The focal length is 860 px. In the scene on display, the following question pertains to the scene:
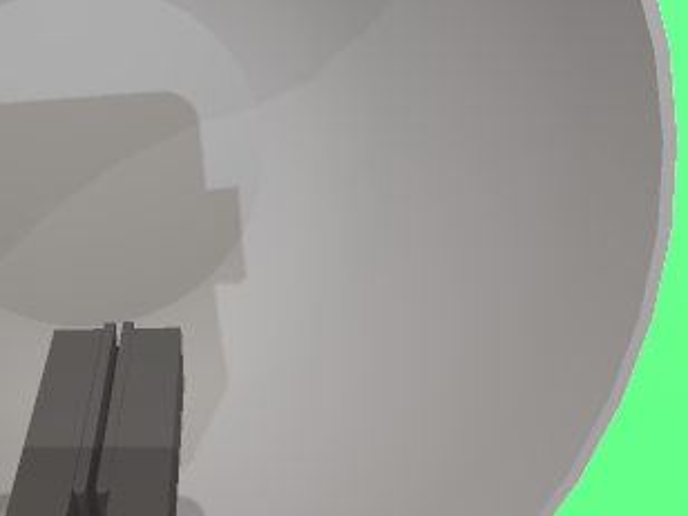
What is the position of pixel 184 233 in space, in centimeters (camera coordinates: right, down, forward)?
(-3.8, -0.6, 20.0)

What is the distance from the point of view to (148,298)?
0.664 feet

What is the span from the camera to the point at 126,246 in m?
0.196

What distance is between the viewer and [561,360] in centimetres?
17.8

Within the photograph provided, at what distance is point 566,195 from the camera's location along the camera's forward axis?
6.91 inches

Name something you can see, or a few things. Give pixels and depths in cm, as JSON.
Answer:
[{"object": "bowl", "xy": [48, 101], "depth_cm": 17.9}]

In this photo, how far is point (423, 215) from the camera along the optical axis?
7.76 inches

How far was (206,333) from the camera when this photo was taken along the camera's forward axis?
0.208m

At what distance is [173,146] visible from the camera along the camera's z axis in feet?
0.632

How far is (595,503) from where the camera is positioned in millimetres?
280
